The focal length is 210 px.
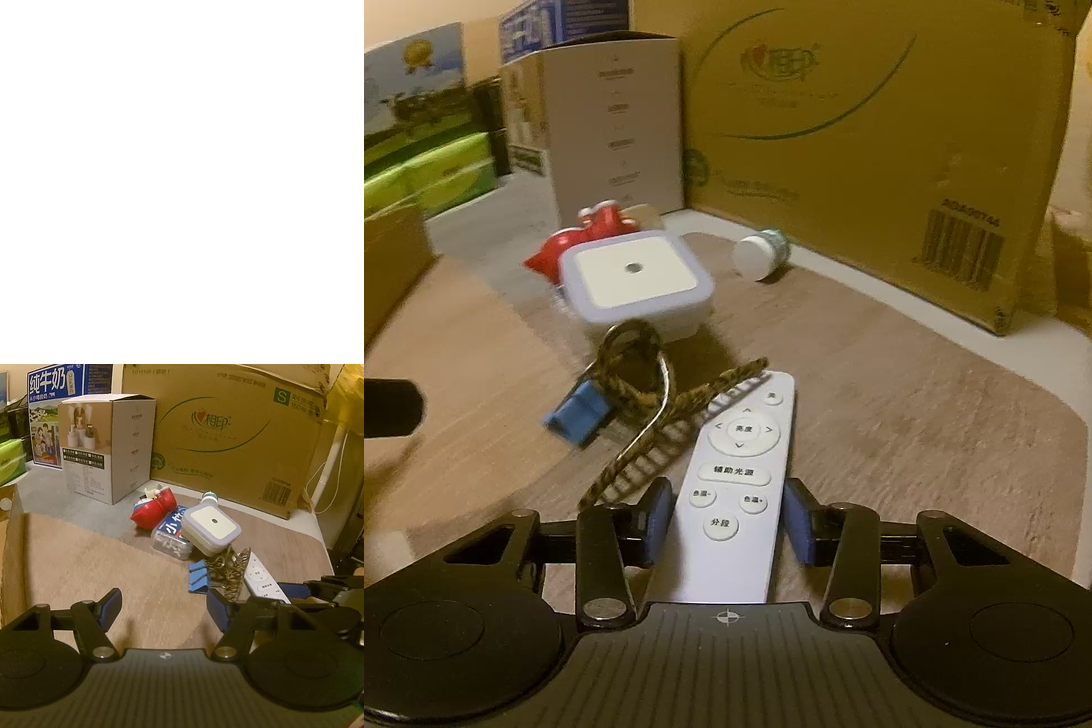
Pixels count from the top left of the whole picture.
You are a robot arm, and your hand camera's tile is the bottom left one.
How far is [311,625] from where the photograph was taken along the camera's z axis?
0.243 feet

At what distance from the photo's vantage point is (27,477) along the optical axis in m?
0.383

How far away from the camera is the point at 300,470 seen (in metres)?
0.330

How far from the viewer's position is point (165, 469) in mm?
417

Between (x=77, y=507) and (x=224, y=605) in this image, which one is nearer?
(x=224, y=605)

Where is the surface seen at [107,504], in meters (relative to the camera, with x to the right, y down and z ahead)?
(-0.129, -0.072, 0.342)

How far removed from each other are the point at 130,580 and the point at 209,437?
0.288 meters

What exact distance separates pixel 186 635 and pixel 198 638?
0.045ft

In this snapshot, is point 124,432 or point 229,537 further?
point 124,432

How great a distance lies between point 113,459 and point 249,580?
26.0cm

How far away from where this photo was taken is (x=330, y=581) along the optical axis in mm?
197

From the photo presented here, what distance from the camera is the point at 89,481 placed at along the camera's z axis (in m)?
0.328

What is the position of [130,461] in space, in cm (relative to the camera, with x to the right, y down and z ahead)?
(-8.9, -14.8, 33.6)

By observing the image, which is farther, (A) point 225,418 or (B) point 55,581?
(A) point 225,418

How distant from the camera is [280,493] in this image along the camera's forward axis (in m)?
0.372

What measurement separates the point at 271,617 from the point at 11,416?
0.661 metres

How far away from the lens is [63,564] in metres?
0.230
